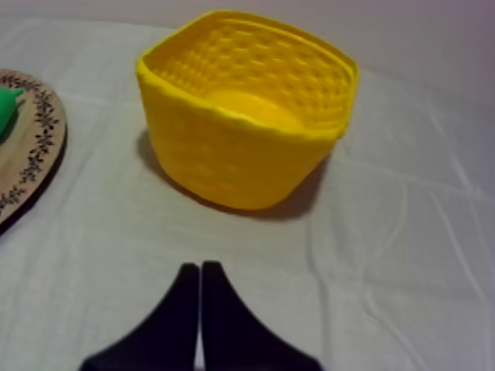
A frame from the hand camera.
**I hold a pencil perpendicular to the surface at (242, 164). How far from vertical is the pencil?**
84°.

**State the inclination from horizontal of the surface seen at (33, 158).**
9°.

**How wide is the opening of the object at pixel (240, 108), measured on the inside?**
216 mm.

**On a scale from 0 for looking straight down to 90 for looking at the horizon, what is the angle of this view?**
46°.

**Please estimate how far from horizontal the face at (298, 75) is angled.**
83°.

